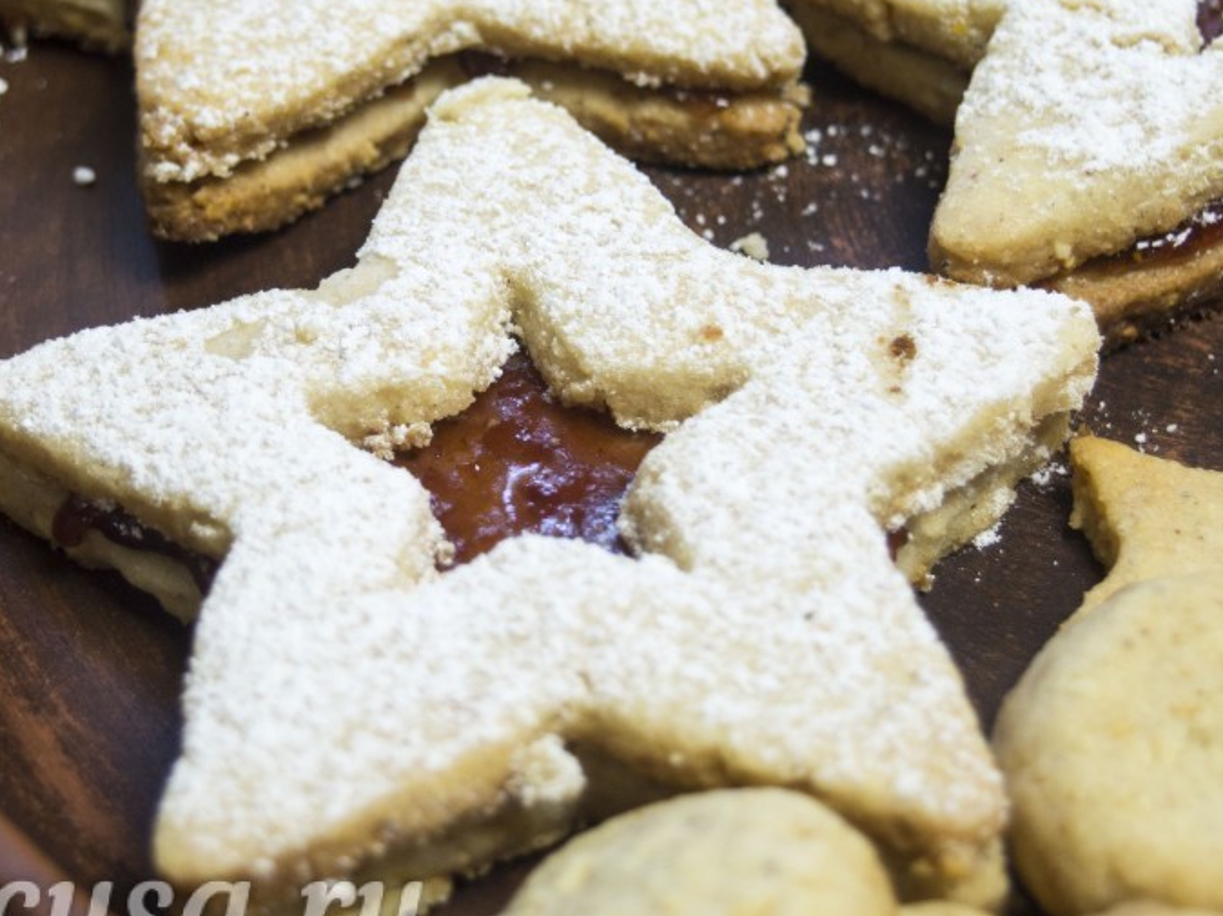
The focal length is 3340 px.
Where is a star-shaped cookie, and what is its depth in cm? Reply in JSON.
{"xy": [552, 630], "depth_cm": 24.2}
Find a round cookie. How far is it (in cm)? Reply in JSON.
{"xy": [1220, 757], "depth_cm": 23.4}
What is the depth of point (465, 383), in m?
0.264
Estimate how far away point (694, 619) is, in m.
0.242
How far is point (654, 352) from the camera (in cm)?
26.2
